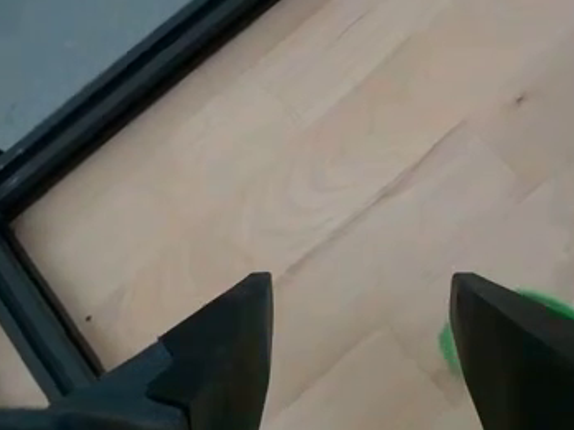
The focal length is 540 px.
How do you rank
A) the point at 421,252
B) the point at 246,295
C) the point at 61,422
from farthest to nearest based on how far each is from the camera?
the point at 421,252 > the point at 246,295 > the point at 61,422

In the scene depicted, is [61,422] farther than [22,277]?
No

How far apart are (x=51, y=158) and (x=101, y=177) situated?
2.5 cm

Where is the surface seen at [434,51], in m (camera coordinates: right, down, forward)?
(0.074, -0.082, 0.263)

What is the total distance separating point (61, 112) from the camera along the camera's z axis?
10.63 inches

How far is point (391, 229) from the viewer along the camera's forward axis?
0.248 meters

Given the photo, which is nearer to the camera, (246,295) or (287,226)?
(246,295)

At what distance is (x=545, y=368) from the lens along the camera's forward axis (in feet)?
0.234

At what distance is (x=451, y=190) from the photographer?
247mm

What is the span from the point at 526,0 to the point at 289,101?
0.130 m

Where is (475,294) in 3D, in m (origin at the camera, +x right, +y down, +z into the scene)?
(0.034, 0.014, 0.094)

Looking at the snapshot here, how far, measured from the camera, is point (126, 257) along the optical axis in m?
0.268

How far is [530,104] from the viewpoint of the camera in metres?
0.250

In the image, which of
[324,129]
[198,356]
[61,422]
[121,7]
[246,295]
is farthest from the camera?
[121,7]

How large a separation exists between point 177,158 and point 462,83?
14.7 cm

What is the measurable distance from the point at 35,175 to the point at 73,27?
116.9 centimetres

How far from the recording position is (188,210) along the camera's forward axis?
268 mm

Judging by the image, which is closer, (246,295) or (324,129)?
(246,295)

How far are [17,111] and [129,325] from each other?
46.69 inches

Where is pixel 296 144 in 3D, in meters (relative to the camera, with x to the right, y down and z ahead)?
(0.005, -0.035, 0.265)

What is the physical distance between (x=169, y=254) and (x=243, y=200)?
45 mm

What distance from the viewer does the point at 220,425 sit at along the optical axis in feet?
0.226

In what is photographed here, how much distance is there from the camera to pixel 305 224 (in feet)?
0.839
